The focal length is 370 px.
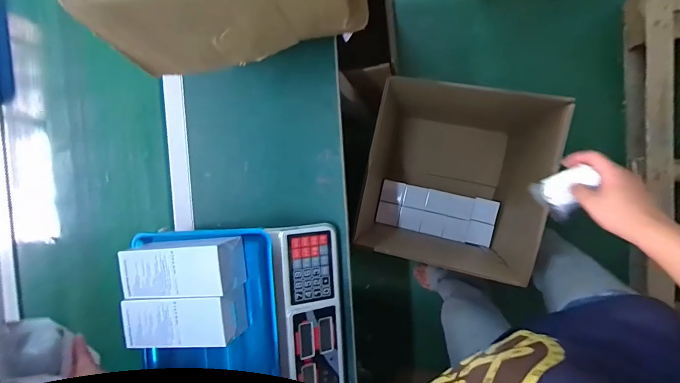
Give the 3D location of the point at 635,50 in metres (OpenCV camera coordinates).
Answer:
(0.933, -0.446, 1.155)

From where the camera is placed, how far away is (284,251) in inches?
23.45

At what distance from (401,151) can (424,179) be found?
143mm

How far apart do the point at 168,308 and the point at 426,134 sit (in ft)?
3.478

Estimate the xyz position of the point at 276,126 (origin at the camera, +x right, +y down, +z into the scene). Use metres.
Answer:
(-0.124, -0.127, 0.712)

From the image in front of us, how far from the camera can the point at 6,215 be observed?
0.854m

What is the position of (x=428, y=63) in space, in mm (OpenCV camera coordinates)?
(342, -490, 1405)

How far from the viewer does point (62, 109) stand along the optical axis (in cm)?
78.6

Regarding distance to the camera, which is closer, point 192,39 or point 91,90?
point 192,39

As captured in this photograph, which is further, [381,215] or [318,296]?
[381,215]

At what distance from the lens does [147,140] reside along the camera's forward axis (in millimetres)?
762

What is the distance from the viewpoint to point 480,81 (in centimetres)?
138.5

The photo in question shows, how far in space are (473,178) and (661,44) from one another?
2.169 feet

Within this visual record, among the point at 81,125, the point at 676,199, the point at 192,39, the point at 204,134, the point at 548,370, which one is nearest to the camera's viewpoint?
the point at 548,370

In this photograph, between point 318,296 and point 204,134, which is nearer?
point 318,296

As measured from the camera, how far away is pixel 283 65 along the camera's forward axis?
685 millimetres

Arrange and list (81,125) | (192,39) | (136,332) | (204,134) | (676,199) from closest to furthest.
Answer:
(192,39) < (136,332) < (204,134) < (81,125) < (676,199)

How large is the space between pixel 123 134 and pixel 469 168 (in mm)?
1094

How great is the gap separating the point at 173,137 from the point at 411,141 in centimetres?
86.9

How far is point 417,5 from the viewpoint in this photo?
135.1 cm

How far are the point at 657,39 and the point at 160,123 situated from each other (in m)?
1.396

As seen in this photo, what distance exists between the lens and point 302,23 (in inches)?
18.98

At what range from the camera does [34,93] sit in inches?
35.67
